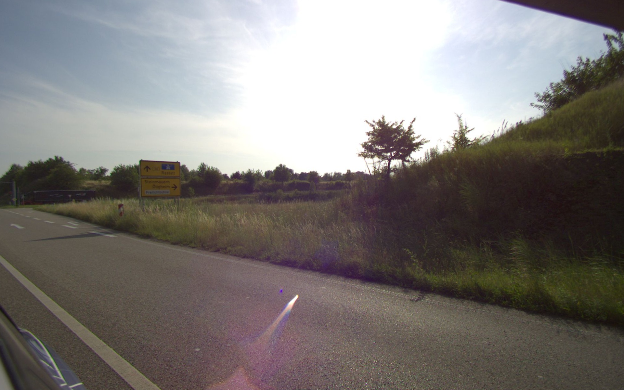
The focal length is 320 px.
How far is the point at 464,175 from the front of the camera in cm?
972

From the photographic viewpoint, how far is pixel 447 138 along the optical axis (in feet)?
47.2

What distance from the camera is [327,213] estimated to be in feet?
39.9

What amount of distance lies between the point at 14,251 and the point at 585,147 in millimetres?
16495

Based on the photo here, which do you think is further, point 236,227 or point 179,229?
point 179,229

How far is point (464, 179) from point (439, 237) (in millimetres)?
3280

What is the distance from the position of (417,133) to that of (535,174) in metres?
5.77

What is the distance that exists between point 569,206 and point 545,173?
1.36 meters

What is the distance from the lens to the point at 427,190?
33.1ft

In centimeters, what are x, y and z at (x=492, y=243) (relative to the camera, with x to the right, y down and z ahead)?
(427, 111, 747)

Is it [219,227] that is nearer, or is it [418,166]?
[219,227]

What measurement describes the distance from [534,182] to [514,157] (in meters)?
1.24

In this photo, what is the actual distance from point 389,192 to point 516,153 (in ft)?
13.5

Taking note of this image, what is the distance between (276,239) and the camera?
376 inches

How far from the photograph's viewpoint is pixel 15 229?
16.4 m

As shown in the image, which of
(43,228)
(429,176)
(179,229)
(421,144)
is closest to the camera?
(429,176)

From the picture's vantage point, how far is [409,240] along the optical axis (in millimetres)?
7380

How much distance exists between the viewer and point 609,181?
749 centimetres

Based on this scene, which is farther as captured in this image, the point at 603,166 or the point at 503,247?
the point at 603,166

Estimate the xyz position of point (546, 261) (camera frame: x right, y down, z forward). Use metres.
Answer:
(4.54, 1.25, 6.15)

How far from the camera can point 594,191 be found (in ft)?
24.6

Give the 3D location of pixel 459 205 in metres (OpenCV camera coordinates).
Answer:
(4.19, 0.31, 8.94)

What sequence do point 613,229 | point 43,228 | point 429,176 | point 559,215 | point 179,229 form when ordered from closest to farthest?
point 613,229
point 559,215
point 429,176
point 179,229
point 43,228
